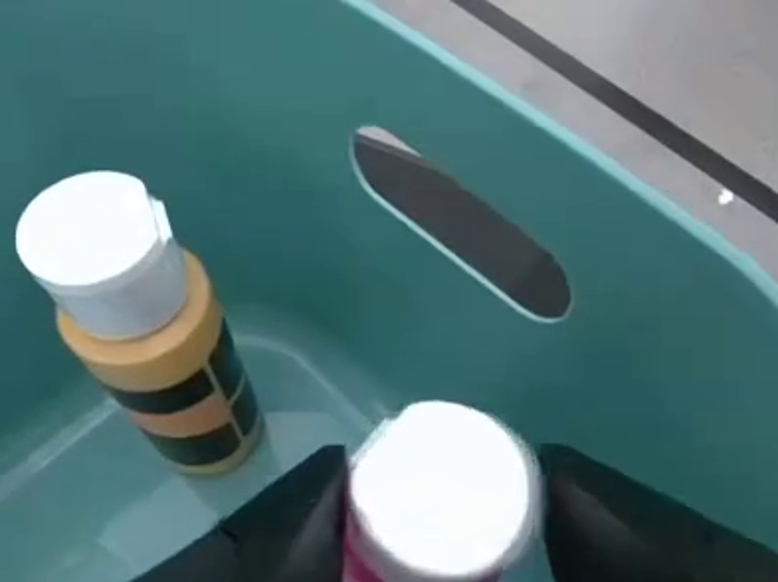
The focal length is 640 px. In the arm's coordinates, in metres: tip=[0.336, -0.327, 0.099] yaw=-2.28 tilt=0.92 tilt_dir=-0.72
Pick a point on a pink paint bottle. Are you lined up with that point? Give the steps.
Pink paint bottle: at (424, 525)
Going straight down, the gripper lands at: (442, 469)
Gap right in the picture ≈ -0.005 m
Gap up in the picture ≈ -0.013 m
Picture right, in the arm's axes = (cos(yaw), sin(yaw)) = (cos(-2.28), sin(-2.28)) = (-0.651, -0.759)
Picture up, in the arm's axes = (-sin(yaw), cos(yaw)) = (0.759, -0.651)
Move = gap right * picture right + gap up * picture up = -0.005 * (-0.651, -0.759) + (-0.013) * (0.759, -0.651) = (-0.007, 0.012) m
Goal = tip + move = (0.336, -0.327) + (-0.007, 0.012) = (0.329, -0.315) m
Length of the move = sqrt((-0.007)^2 + 0.012^2) = 0.014 m
Lined up (within 0.02 m)? 0.014 < 0.02, so yes
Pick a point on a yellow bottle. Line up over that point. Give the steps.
Yellow bottle: at (139, 339)
Going straight down, the gripper lands at: (442, 469)
Gap right in the picture ≈ -0.061 m
Gap up in the picture ≈ 0.031 m
Picture right, in the arm's axes = (cos(yaw), sin(yaw)) = (cos(-2.28), sin(-2.28)) = (-0.651, -0.759)
Picture up, in the arm's axes = (-sin(yaw), cos(yaw)) = (0.759, -0.651)
Move = gap right * picture right + gap up * picture up = -0.061 * (-0.651, -0.759) + 0.031 * (0.759, -0.651) = (0.063, 0.026) m
Goal = tip + move = (0.336, -0.327) + (0.063, 0.026) = (0.399, -0.301) m
Length of the move = sqrt(0.063^2 + 0.026^2) = 0.068 m
Lined up to begin with (within 0.02 m)? 0.068 >= 0.02, so no
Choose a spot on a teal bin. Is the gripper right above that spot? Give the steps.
Teal bin: at (693, 377)
Going straight down, the gripper lands at: (442, 469)
Gap right in the picture ≈ 0.038 m
Gap up in the picture ≈ 0.009 m
Picture right, in the arm's axes = (cos(yaw), sin(yaw)) = (cos(-2.28), sin(-2.28)) = (-0.651, -0.759)
Picture up, in the arm's axes = (-sin(yaw), cos(yaw)) = (0.759, -0.651)
Move = gap right * picture right + gap up * picture up = 0.038 * (-0.651, -0.759) + 0.009 * (0.759, -0.651) = (-0.018, -0.035) m
Goal = tip + move = (0.336, -0.327) + (-0.018, -0.035) = (0.318, -0.362) m
Length of the move = sqrt((-0.018)^2 + (-0.035)^2) = 0.039 m
Lined up (within 0.02 m)? 0.039 >= 0.02, so no
